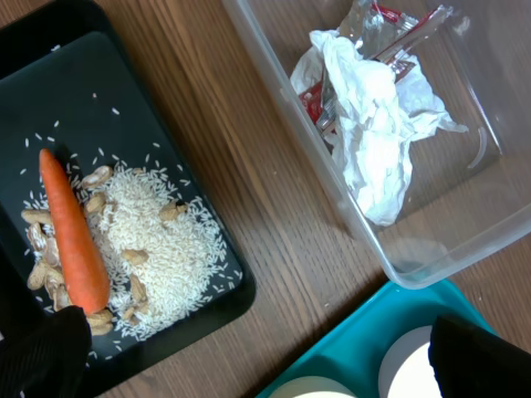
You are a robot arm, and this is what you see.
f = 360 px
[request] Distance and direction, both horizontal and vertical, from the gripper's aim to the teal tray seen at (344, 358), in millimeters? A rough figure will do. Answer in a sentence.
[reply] For a straight-on approach to the teal tray, shift the end effector 77 mm to the right and 203 mm down.
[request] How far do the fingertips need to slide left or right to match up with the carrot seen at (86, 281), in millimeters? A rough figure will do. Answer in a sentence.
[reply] Seen from the wrist camera, the carrot is offset from the fingertips by 136 mm to the left.
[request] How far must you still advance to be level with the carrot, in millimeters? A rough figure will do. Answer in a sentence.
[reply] Looking down the gripper's axis, the fingertips are behind the carrot by 152 mm.
